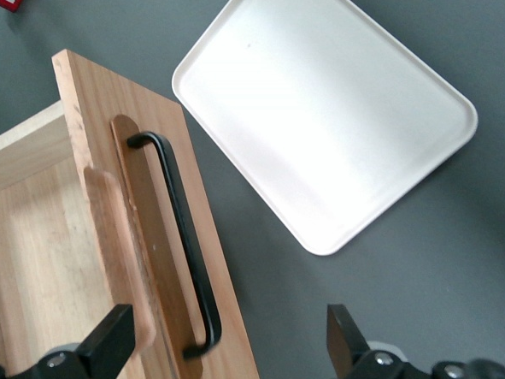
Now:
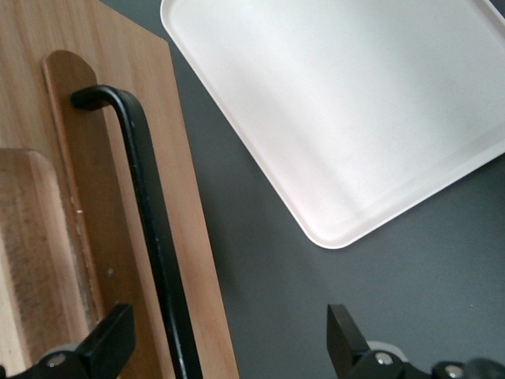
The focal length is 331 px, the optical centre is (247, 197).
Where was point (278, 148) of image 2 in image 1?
[272, 177]
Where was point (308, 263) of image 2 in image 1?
[307, 270]
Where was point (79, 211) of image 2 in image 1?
[135, 208]
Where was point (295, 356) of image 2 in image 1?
[306, 357]
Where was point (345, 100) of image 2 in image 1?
[319, 134]
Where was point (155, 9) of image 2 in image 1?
[168, 83]
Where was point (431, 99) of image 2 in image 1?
[384, 126]
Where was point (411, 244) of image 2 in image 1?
[388, 242]
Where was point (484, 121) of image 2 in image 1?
[427, 138]
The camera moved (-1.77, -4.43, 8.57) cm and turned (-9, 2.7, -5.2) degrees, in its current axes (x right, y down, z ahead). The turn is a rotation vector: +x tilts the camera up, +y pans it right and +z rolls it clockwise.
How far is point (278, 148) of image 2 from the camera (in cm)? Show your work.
In image 1: (272, 177)
Lens distortion: small
With the camera's turn undone = (272, 177) rotated by (9, -2.7, 5.2) degrees = (261, 126)
Parallax in y = 126 - 148 = -22 px
Pixels from centre = 126 - 197 = -71 px
Depth = (focal length * move down - pixels from centre * move ahead) / parallax = (331 * (-4.43) - (-71) * 8.57) / (-22) = (-1466.33 - (-608.47)) / (-22) = -857.86 / (-22) = 39.0 cm
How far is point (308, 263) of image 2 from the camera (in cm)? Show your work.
In image 1: (307, 270)
Lens distortion: small
With the camera's turn undone = (307, 270) rotated by (9, -2.7, 5.2) degrees = (286, 221)
Parallax in y = 221 - 263 = -42 px
Pixels from centre = 221 - 197 = 24 px
Depth = (focal length * move down - pixels from centre * move ahead) / parallax = (331 * (-4.43) - 24 * 8.57) / (-42) = (-1466.33 - 205.68) / (-42) = -1672.01 / (-42) = 39.8 cm
